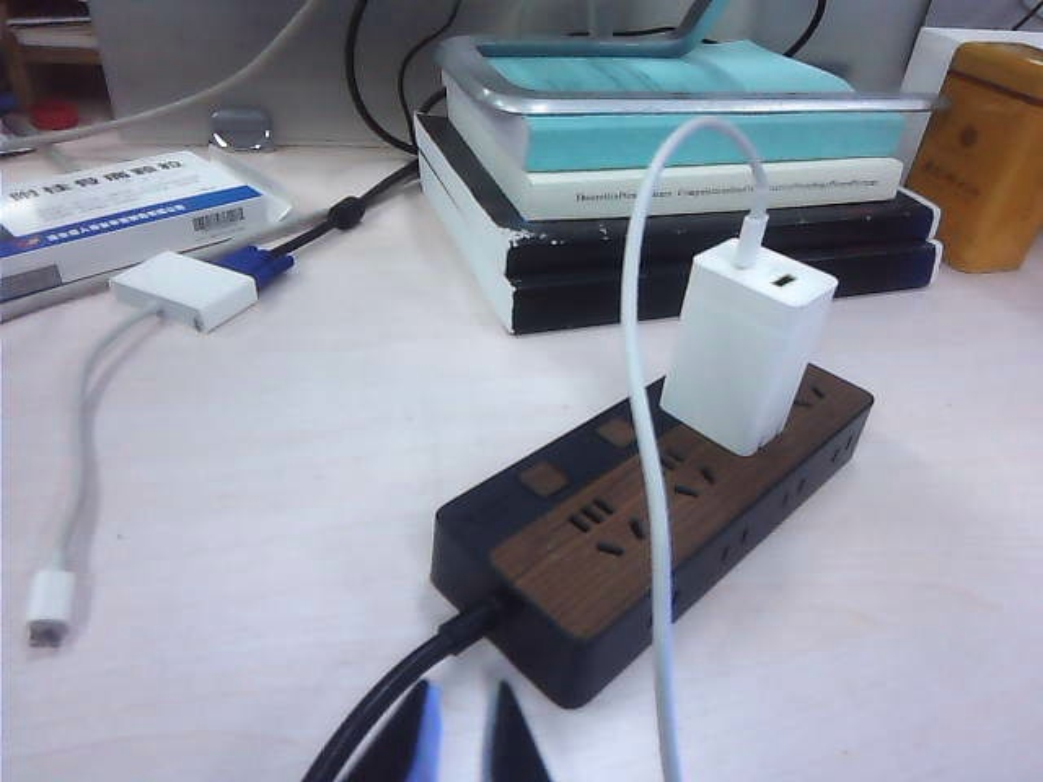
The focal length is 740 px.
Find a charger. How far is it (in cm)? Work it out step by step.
Position in the image: (755, 318)
Opposite edges: (704, 434), (773, 253)
Size in pixels = √((773 − 704)² + (434 − 253)²) = 194 px
Physical size ≈ 7.1 cm
Depth = focal length × physical size ÷ size in pixels = 740 × 7.1 ÷ 194 = 27.1 cm
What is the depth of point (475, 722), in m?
0.22
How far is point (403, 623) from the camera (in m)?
0.25
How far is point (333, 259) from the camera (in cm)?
44.8
